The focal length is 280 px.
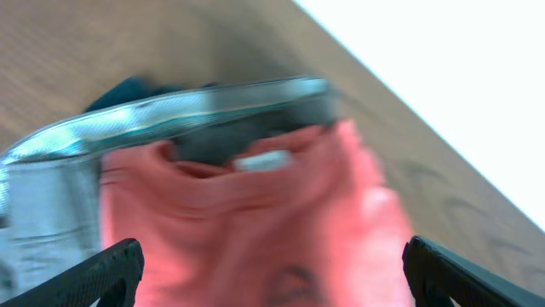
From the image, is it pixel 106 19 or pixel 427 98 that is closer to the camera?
pixel 106 19

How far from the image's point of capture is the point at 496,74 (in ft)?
1.092

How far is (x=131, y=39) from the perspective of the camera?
0.972 ft

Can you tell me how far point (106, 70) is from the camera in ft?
0.918

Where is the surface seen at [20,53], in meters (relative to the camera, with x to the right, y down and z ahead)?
(-0.236, -0.093, 0.253)

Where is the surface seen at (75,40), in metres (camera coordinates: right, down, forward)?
(-0.201, -0.114, 0.274)

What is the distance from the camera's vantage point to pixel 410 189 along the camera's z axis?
0.408m

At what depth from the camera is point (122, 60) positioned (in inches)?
11.32

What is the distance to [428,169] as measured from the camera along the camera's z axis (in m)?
0.433

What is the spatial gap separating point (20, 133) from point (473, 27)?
1.548ft

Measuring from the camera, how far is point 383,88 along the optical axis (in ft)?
1.421

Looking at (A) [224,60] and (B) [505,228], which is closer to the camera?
(A) [224,60]

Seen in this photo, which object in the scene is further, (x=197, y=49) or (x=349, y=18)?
(x=349, y=18)

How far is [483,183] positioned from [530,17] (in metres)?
0.294

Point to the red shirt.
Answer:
(281, 223)

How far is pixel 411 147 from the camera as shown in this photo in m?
0.429

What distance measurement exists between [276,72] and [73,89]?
0.733ft

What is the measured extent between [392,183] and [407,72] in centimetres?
16.0
